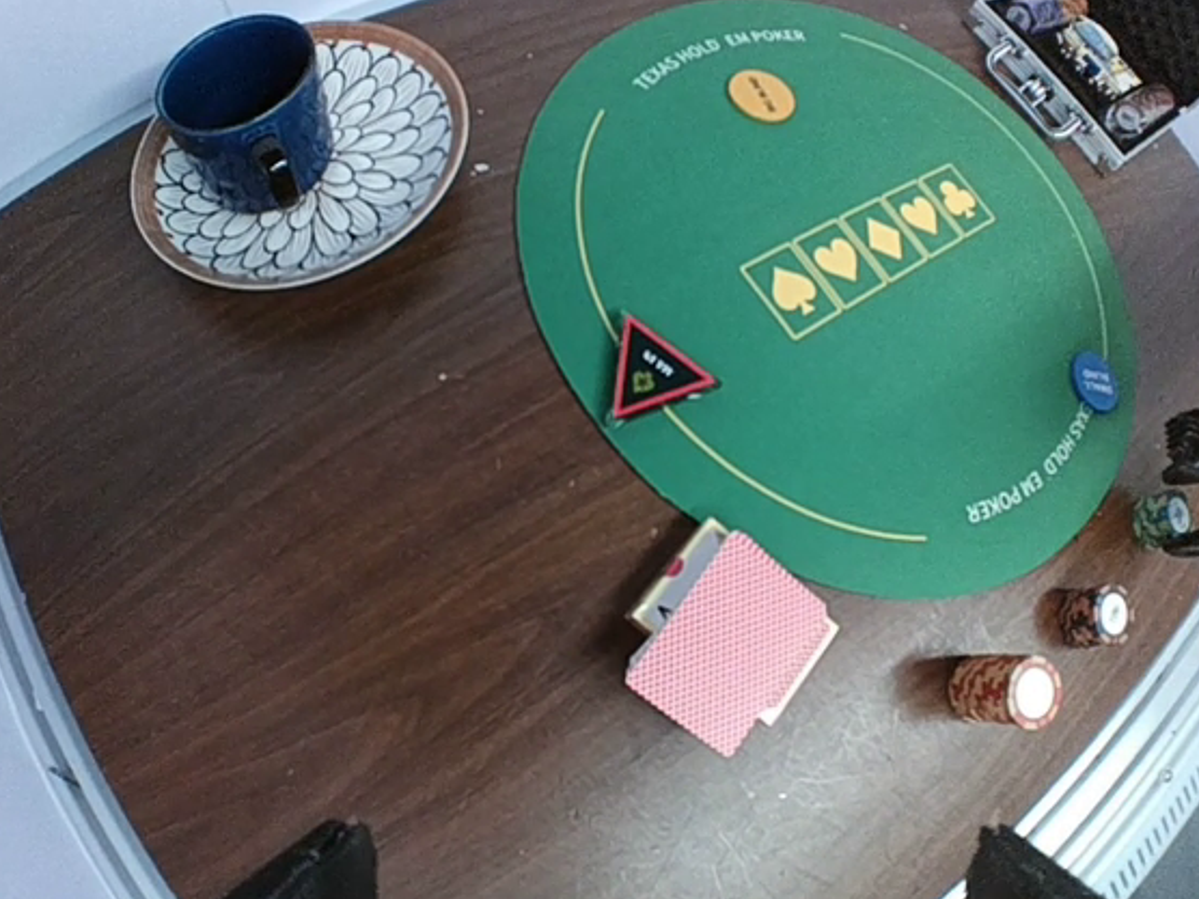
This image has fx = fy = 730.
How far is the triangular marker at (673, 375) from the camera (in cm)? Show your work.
True span ≈ 5.6 cm
Edges: (617, 368), (717, 381)
Span in the image = sqrt((717 - 617)^2 + (381 - 368)^2) = 101 px
Distance from the camera = focal length * true span / span in the image = 730 * 5.6 / 101 = 40.5 cm
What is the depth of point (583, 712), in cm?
35.3
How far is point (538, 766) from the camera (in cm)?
34.2
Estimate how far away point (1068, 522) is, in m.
0.443
